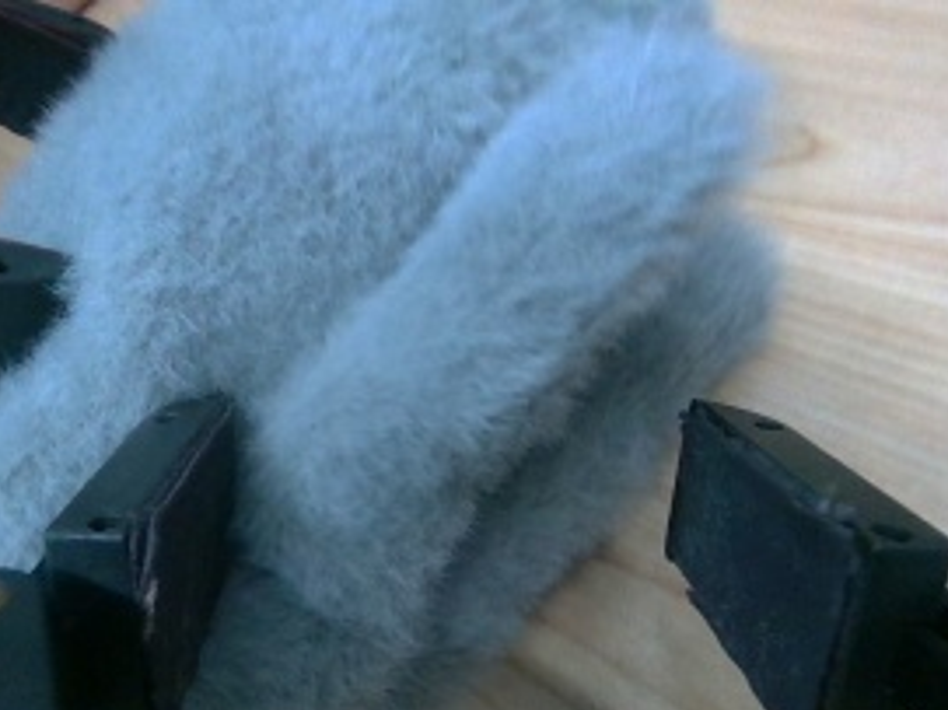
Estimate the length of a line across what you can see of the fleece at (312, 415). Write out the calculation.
Actual size ≈ 11.2 cm
Opposite edges: (36, 145), (521, 620)
Size in pixels = √((521 − 36)² + (620 − 145)²) = 679 px
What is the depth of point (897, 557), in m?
0.062
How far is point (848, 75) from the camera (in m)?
0.159
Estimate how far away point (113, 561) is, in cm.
6.4
